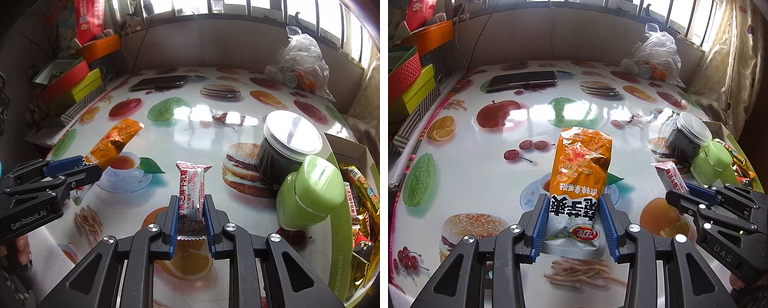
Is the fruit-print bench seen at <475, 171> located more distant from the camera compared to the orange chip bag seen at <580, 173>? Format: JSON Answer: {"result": true}
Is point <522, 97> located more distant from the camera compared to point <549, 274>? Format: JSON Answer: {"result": true}
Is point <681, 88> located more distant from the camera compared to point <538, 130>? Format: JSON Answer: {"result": true}
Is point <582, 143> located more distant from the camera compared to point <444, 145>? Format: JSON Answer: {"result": false}
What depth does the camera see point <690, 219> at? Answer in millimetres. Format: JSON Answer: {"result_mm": 163}
